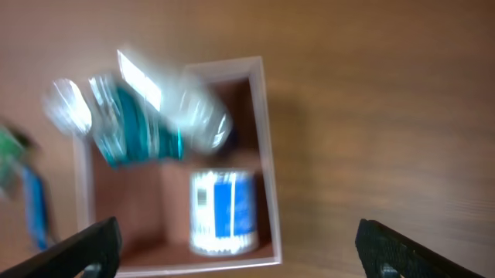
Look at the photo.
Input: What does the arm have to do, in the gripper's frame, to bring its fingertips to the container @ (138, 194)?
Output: left: 0.144 meters; down: 0.135 meters; forward: 0.200 meters
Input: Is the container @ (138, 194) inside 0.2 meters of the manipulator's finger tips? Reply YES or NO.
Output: NO
